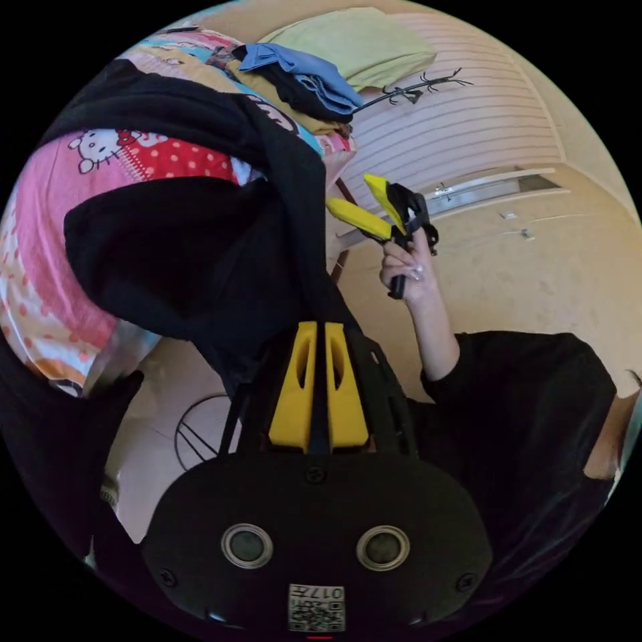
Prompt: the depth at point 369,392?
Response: 7.7 centimetres.

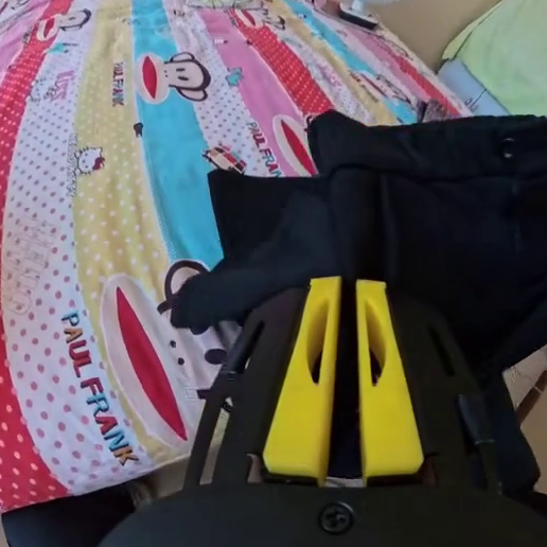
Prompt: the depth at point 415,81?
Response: 87.0 centimetres.

